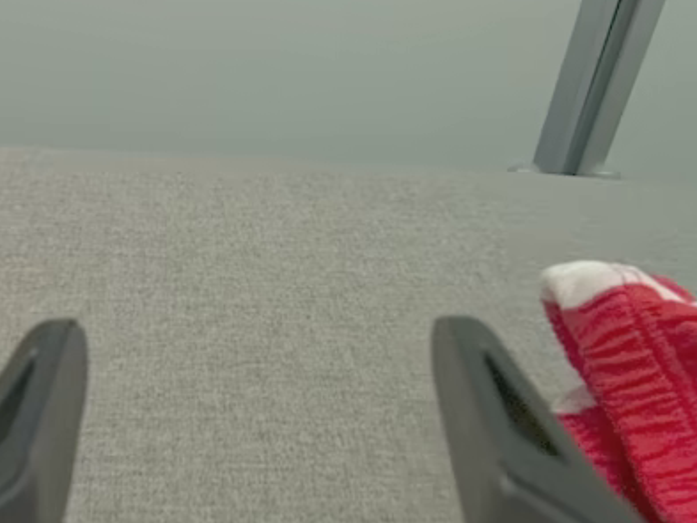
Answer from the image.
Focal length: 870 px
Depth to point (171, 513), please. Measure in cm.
approx. 19.3 centimetres
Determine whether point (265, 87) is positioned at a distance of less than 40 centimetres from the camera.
no
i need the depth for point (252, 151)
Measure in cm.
approx. 68.5 centimetres
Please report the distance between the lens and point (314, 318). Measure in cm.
approx. 26.8 centimetres
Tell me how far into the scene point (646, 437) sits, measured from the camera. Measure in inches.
approx. 7.9 inches
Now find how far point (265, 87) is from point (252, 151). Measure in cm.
approx. 5.3 centimetres
